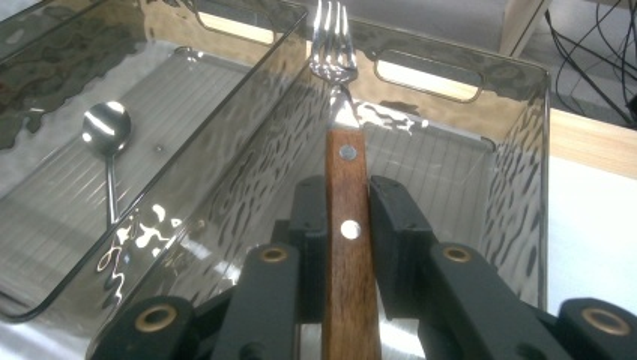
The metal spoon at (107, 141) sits twenty-five centimetres from the camera.
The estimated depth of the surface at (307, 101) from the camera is twenty-four centimetres.
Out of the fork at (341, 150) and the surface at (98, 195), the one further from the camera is the surface at (98, 195).
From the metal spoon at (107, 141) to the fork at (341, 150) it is twenty-two centimetres.
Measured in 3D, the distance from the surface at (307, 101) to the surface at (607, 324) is twenty-one centimetres.
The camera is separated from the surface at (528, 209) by seventeen centimetres.
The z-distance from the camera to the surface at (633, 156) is twenty-eight centimetres.
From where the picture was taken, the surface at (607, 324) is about five centimetres away.
